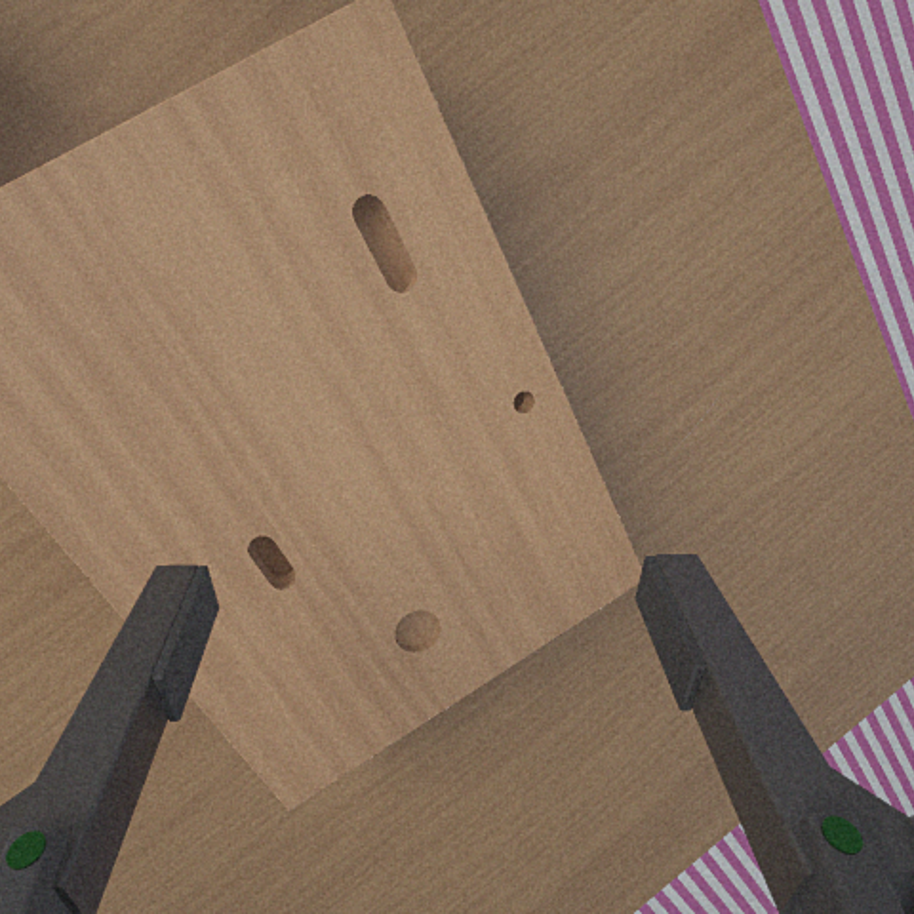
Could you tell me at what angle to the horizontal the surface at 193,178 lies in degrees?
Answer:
0
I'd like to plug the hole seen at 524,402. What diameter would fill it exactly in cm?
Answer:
0.7
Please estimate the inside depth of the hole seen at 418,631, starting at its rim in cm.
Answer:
0.4
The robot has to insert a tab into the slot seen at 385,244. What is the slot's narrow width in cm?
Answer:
0.9
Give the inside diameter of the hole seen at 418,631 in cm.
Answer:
1.5
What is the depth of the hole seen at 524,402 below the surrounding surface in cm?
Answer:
0.7
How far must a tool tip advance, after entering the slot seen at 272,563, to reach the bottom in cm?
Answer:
0.9
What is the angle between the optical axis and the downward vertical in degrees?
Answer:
24
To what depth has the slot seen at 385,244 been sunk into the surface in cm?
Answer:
0.7
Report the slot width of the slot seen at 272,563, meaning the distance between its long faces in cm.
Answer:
0.8
